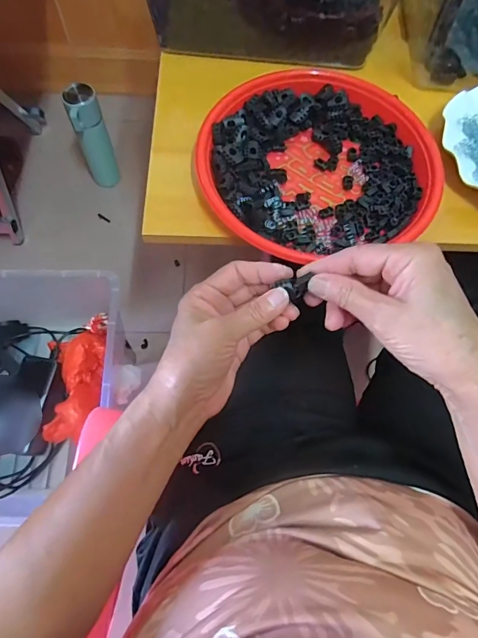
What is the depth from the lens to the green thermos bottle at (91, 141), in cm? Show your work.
Opposite edges: (74, 83), (108, 187)
Real size across the view: about 24.2 cm
Size in the image = sqrt((108 - 74)^2 + (187 - 83)^2) = 109 px
Focal length: about 410 px
Depth = focal length * real size / size in the image = 410 * 24.2 / 109 = 91.0 cm
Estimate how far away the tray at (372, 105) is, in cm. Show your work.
Opposite edges: (193, 166), (443, 166)
Real size across the view: about 25.6 cm
Size in the image = 443 - 193 = 250 px
Depth = focal length * real size / size in the image = 410 * 25.6 / 250 = 42.0 cm
